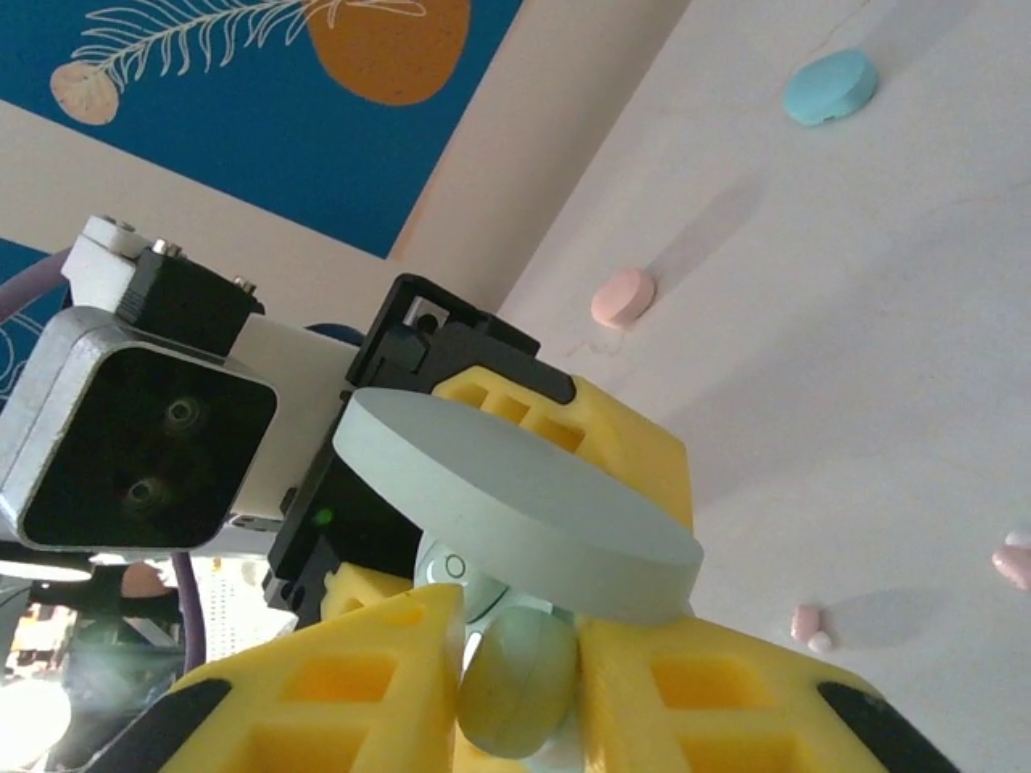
As the camera sees it, getting the pink case @ x=622, y=297 to the blue case @ x=830, y=84 takes a move of 125 millimetres to the right, 132 millimetres up and 112 millimetres back.
To place the blue case @ x=830, y=84 at the lid, the robot would have to move it horizontally to the left in the image.
Pushing the lid to the pink case @ x=622, y=297 moves it, in depth from the camera, farther
Vertical direction of the blue case @ x=830, y=84 from the lid in the frame: up
